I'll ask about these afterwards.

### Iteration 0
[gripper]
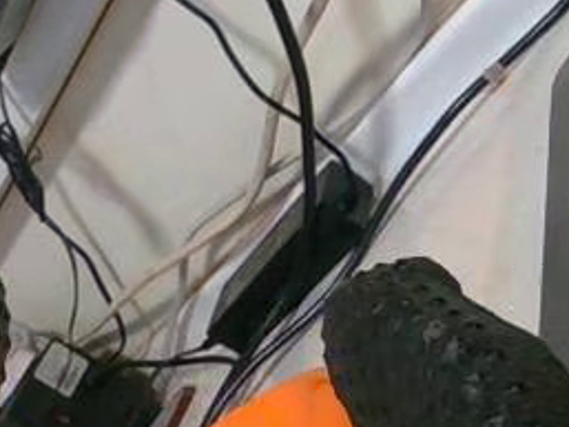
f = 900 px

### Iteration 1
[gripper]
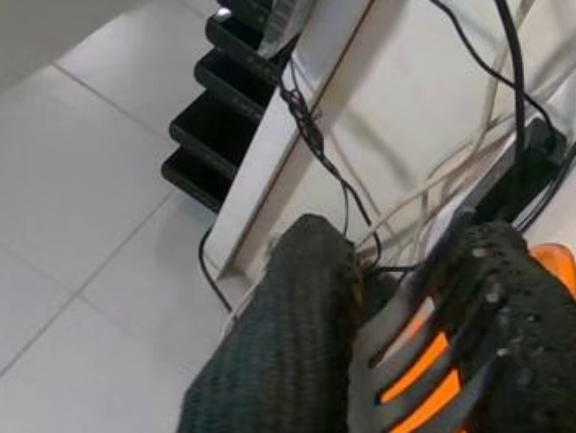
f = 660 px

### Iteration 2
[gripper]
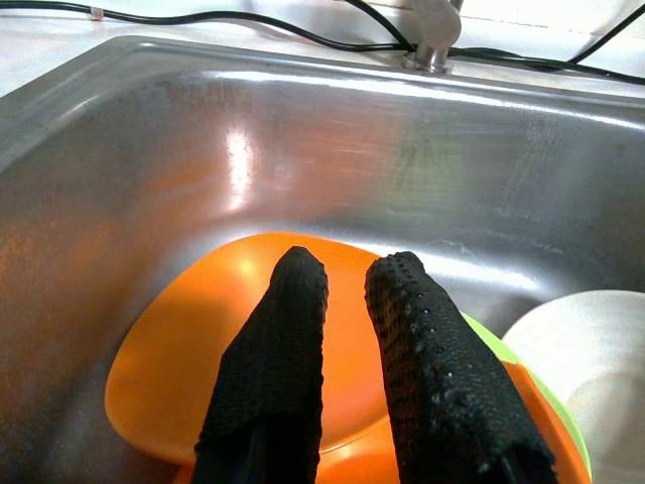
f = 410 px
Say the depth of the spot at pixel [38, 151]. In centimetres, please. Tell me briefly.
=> Around 19.0 cm.
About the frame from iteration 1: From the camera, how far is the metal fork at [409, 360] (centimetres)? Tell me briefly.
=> Roughly 9.8 cm.
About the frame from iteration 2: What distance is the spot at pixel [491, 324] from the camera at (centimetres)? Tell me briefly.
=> I'd say 35.5 cm.
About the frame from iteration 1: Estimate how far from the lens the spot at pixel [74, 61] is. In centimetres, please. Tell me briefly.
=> The spot at pixel [74, 61] sits about 102.9 cm away.
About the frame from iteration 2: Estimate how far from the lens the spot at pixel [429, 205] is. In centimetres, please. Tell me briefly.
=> Around 37.2 cm.
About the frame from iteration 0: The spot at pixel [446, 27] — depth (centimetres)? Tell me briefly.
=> The camera is 48.3 cm from the spot at pixel [446, 27].
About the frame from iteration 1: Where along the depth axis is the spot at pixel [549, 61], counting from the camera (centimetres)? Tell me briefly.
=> 47.6 cm, roughly.
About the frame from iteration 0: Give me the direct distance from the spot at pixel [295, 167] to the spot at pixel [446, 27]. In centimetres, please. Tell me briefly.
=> It's about 11.7 cm.
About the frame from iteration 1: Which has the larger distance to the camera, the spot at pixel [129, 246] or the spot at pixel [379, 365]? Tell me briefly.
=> Looks like the spot at pixel [129, 246].
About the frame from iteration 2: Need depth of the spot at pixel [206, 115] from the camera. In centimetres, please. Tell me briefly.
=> I'd say 28.9 cm.
